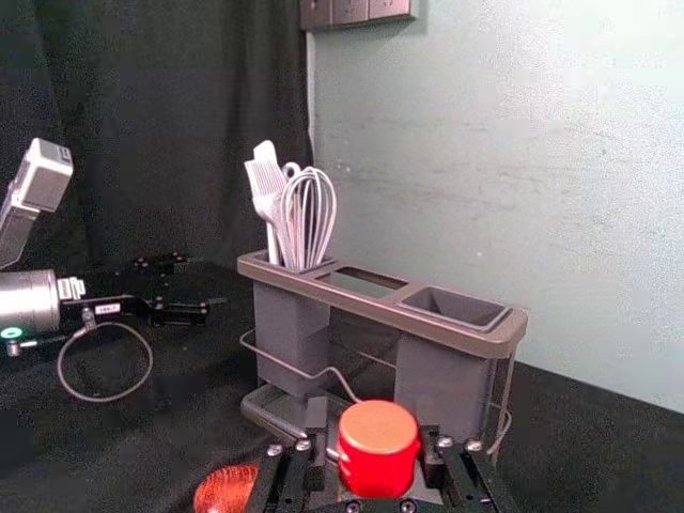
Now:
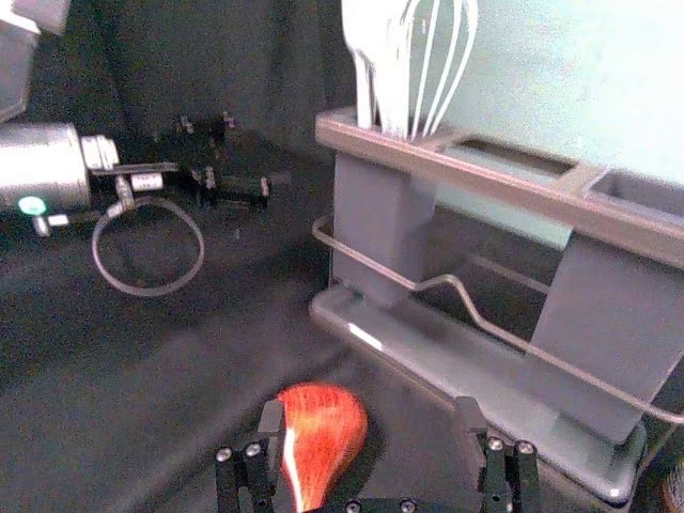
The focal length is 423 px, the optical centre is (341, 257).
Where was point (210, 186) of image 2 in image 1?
[160, 308]
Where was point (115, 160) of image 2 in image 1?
[83, 292]
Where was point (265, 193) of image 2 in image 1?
[203, 315]
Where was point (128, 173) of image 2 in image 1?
[93, 301]
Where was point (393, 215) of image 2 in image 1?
[295, 324]
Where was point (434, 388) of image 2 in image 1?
[336, 461]
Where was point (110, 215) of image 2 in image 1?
[75, 337]
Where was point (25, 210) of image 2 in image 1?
[4, 335]
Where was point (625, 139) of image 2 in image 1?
[512, 251]
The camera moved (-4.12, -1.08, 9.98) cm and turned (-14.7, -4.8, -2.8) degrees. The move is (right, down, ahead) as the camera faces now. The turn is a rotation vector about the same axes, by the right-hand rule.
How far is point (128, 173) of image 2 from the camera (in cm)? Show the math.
Match in image 1: (93, 301)
Lens distortion: small
Without the rotation = (93, 301) rotated by (14.7, 4.8, 2.8) degrees = (137, 181)
Shift in x = 137 - 128 = 9 px, too small to triangulate
Estimated depth ≈ 30.2 cm
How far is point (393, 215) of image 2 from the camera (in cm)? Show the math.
Match in image 1: (295, 324)
Lens distortion: small
Without the rotation = (295, 324) rotated by (14.7, 4.8, 2.8) degrees = (330, 213)
Shift in x = 330 - 393 = -63 px
Pixels from centre = 330 - 341 = -11 px
Depth = (focal length × move right - pixels from centre × move ahead) / shift = (423 × (-4.12) - (-11) × 9.98) / (-63) = (-1742.76 - (-109.78)) / (-63) = -1632.98 / (-63) = 25.9 cm
